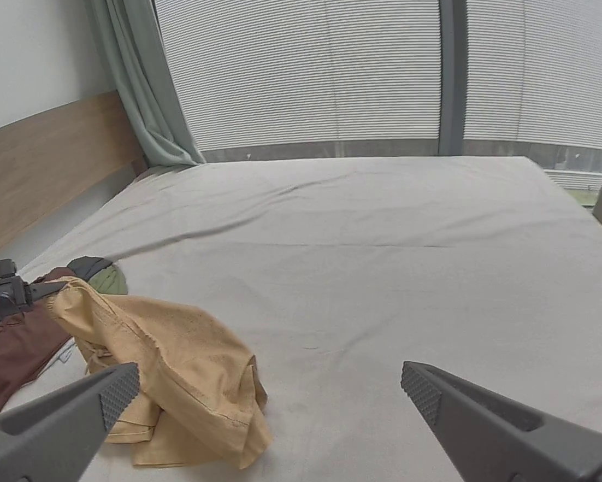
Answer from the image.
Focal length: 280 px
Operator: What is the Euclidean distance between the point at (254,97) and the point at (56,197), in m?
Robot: 1.019 metres
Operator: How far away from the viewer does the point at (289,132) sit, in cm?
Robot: 135.2 centimetres
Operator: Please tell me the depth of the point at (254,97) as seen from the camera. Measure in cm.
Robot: 127.0 centimetres
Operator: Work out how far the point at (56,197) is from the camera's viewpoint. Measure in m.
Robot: 0.907 metres
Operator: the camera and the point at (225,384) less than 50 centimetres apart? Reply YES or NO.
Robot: YES
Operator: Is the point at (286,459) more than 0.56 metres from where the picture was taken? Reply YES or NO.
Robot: NO
